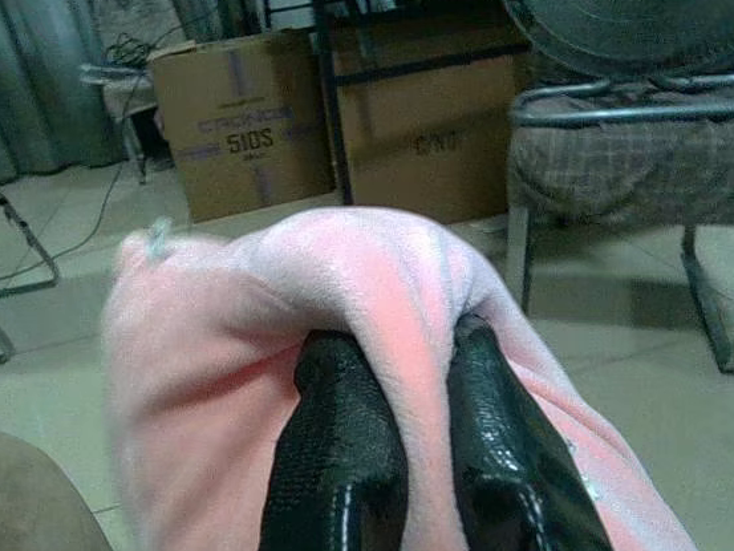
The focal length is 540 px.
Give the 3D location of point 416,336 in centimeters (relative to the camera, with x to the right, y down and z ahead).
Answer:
(0.6, 0.8, 6.8)

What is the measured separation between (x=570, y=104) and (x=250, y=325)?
92.7cm

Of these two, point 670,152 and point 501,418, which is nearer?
point 501,418

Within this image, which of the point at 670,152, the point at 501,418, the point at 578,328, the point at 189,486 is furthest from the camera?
the point at 578,328

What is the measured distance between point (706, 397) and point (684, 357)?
9.0 centimetres

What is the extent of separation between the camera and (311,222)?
0.289ft

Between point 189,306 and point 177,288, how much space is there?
0.034 feet

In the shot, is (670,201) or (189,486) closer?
(189,486)

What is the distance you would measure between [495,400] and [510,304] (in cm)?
4.8

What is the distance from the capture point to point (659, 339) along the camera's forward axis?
0.968 meters

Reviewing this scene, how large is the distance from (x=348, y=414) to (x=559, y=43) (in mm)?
921

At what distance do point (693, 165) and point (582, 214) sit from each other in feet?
0.490

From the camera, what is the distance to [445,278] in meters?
0.079

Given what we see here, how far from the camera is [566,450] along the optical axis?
64mm

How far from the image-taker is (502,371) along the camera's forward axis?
69 millimetres

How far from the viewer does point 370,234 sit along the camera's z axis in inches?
3.17

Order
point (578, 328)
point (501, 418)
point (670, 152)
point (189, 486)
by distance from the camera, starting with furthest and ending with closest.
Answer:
point (578, 328) → point (670, 152) → point (189, 486) → point (501, 418)

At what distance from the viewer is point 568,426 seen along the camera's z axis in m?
0.106

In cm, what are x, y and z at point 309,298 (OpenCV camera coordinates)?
(-0.8, 0.3, 7.8)

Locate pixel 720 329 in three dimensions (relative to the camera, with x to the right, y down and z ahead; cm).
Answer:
(60.4, 9.3, 92.3)

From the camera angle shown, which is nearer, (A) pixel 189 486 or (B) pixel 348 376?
(B) pixel 348 376

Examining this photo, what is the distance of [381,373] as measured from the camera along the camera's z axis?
0.216ft

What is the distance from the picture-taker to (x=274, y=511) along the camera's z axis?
5.7 centimetres
